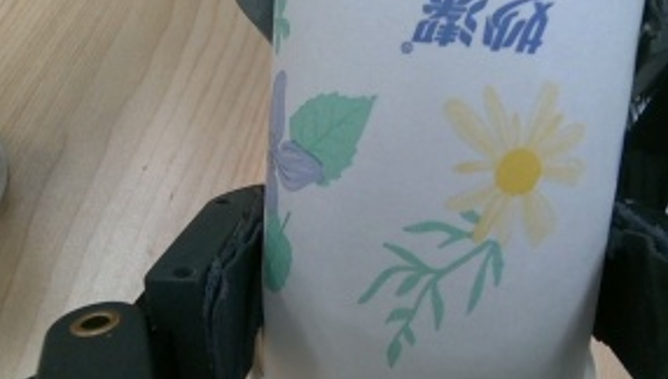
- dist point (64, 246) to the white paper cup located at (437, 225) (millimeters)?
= 167
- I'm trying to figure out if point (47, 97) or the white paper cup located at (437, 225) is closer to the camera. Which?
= white paper cup located at (437, 225)
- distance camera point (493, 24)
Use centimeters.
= 6
